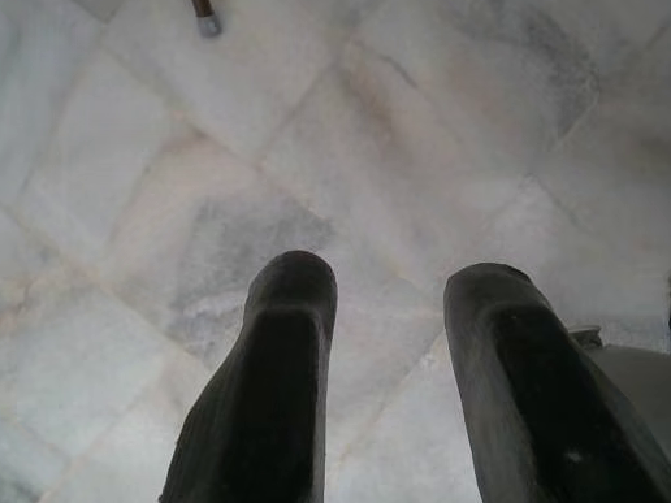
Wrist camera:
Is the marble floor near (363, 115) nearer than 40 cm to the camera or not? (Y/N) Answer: N
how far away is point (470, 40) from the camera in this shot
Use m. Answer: 0.606 m
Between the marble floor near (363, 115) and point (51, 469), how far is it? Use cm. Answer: 62.0 cm
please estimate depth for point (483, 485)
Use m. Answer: 0.082 m
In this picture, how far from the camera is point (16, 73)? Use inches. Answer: 27.8 in
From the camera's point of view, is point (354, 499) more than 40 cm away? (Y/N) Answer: Y
